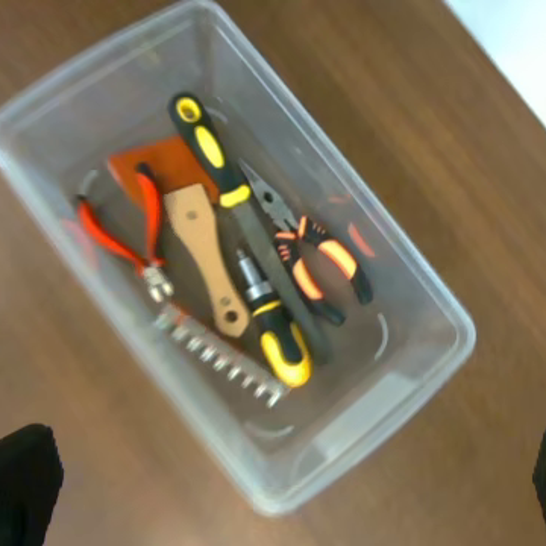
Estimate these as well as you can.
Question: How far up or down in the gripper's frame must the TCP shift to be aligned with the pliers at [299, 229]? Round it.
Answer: down 7 cm

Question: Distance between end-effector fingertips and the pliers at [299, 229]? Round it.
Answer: 33 cm

